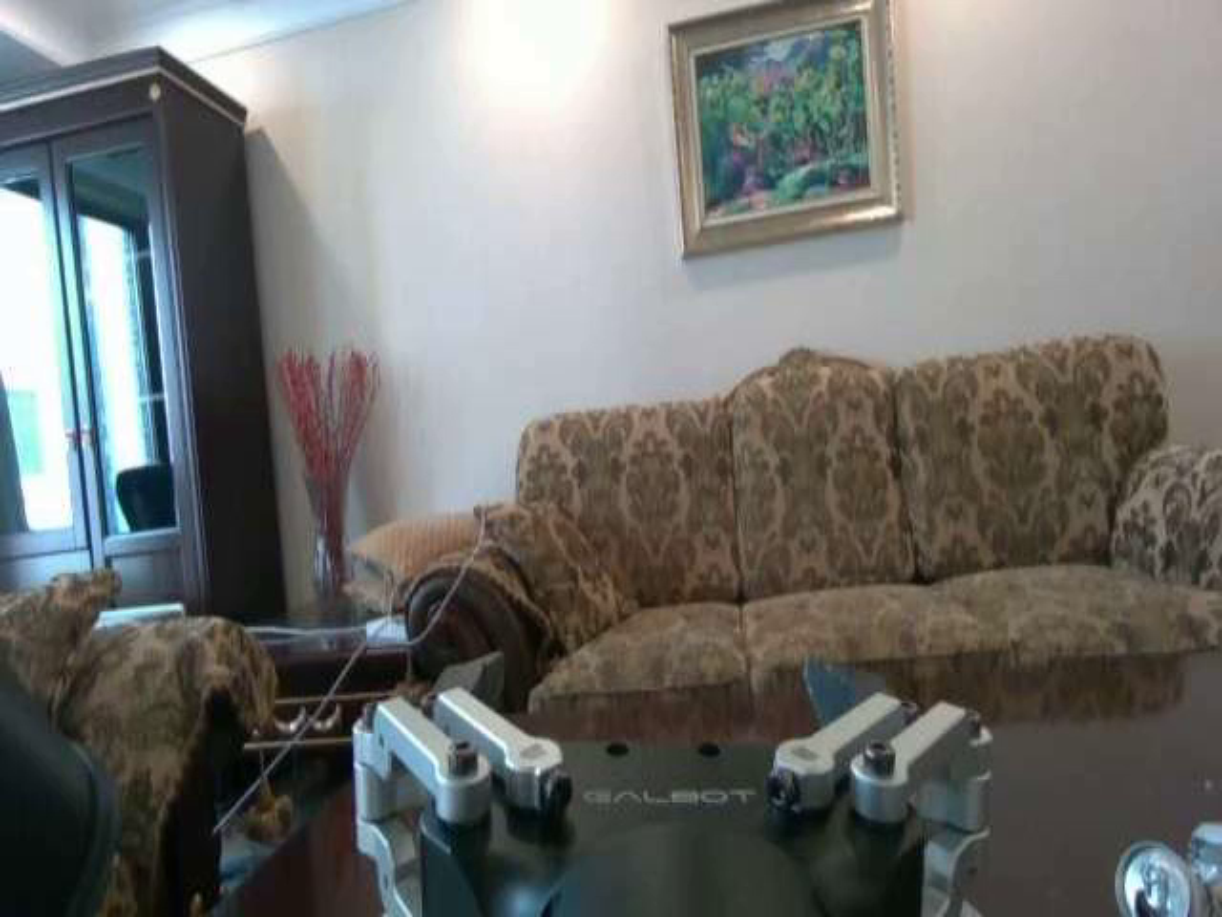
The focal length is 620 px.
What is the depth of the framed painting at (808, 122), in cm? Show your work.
Physical size ≈ 77.0 cm
Edges: (677, 131), (894, 117)
Apparent size = sqrt((894 - 677)^2 + (131 - 117)^2) = 217 px
Distance = focal length * physical size / apparent size = 620 * 77.0 / 217 = 220.0 cm
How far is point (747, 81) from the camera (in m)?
2.272
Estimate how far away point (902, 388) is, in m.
1.974
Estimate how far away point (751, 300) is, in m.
2.308
